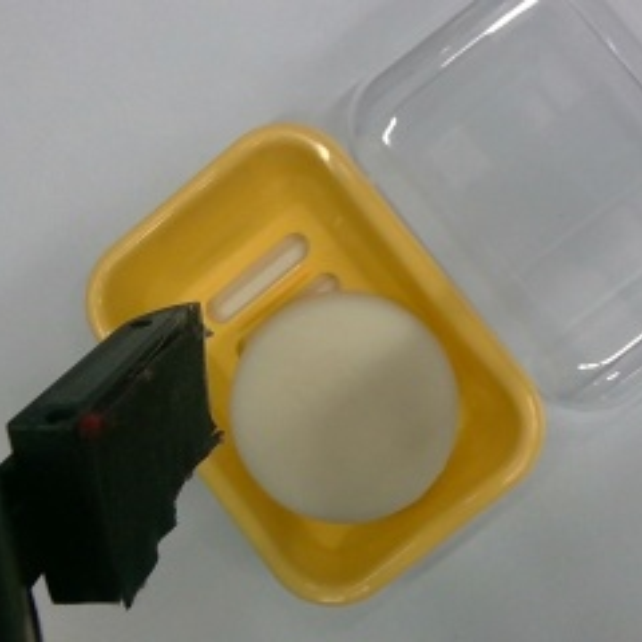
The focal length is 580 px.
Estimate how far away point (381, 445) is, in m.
0.153
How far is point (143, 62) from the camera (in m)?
0.215
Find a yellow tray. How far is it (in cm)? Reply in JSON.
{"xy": [282, 193], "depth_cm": 19.1}
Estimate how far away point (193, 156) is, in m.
0.212
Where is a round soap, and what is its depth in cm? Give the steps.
Pixel: (346, 391)
Edge pixels: (231, 407), (458, 407)
Apparent size = 458 - 231 = 227 px
Actual size ≈ 6.2 cm
Depth = focal length × actual size / apparent size = 580 × 6.2 / 227 = 15.8 cm
